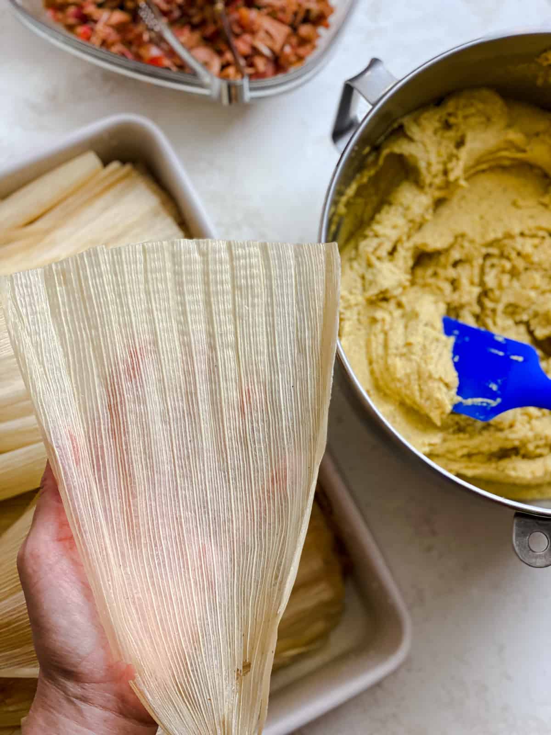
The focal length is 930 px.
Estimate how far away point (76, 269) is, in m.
0.434
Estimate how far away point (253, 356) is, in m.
0.450
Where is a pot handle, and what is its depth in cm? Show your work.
Location: (352, 96)
Edge pixels: (333, 142), (382, 62)
Apparent span = √((382 - 333)² + (142 - 62)²) = 94 px
True span ≈ 5.5 cm
Distance = focal length · true span / apparent span = 930 · 5.5 / 94 = 54.4 cm
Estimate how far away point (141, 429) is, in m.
0.443
